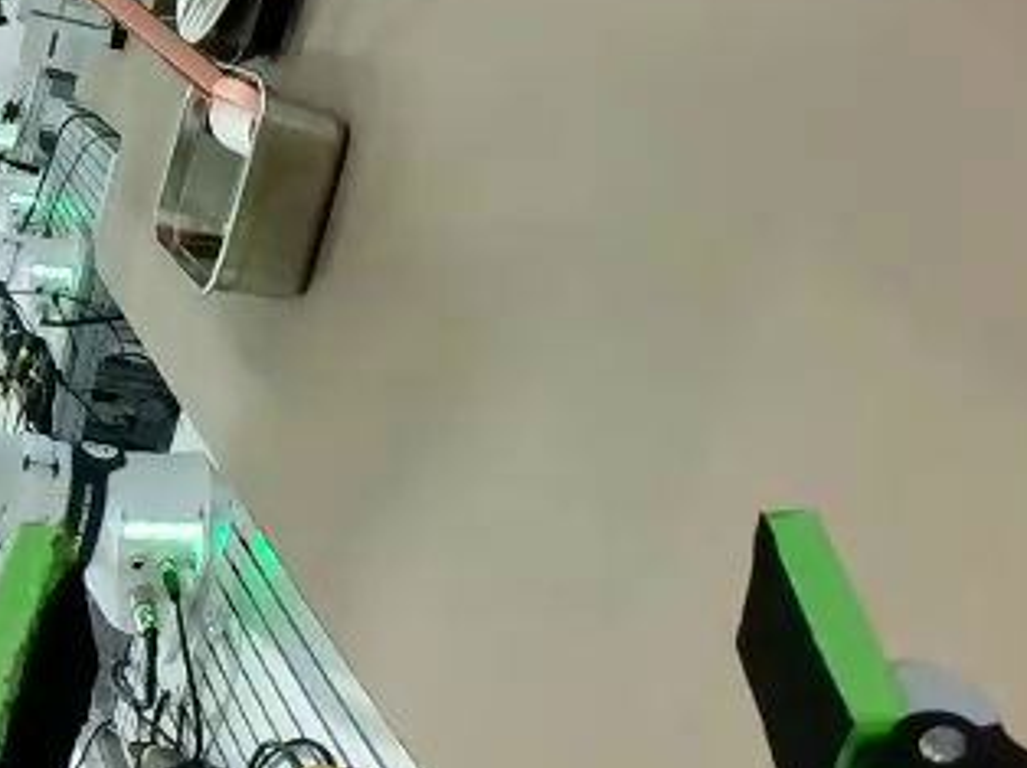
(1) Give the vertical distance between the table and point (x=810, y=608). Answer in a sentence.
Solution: Its height is 146mm.
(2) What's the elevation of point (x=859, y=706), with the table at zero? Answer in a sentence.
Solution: Its height is 151mm.
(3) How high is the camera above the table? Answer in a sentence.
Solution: The camera is at 238mm.
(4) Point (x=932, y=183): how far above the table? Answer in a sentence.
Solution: Its height is 0mm.
